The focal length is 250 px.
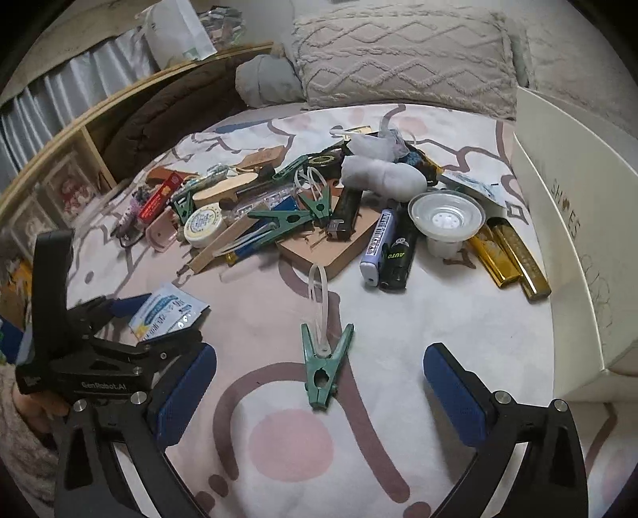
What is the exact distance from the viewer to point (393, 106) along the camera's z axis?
325mm

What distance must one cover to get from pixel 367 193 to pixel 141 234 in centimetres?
33.5

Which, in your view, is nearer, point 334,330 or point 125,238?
point 334,330

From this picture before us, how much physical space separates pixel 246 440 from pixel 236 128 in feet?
2.128

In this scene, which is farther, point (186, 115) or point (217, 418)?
point (186, 115)

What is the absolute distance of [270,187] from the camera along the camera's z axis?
256 millimetres

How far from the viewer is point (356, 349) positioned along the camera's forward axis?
13.7 cm

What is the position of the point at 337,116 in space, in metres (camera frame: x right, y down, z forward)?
(0.029, -0.277, 0.369)

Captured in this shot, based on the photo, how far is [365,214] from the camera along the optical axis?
0.194m

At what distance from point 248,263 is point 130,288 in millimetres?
167

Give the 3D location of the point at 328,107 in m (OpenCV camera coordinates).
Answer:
(0.022, -0.509, 0.628)

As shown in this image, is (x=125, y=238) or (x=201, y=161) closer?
(x=125, y=238)

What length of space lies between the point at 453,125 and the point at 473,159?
0.082 metres

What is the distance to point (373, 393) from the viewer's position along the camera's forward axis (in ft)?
0.384

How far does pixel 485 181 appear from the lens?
0.726 ft

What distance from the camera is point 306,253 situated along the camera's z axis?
180mm

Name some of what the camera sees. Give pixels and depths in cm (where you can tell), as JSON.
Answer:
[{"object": "white shoe box", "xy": [574, 223]}, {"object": "green clothespin", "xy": [323, 367], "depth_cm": 12.7}, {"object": "pale lighter", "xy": [377, 247], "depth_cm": 16.1}, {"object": "bed", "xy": [459, 327], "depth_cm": 12.9}, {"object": "black lighter", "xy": [401, 255], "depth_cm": 16.4}]

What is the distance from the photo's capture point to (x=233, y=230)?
0.690 feet
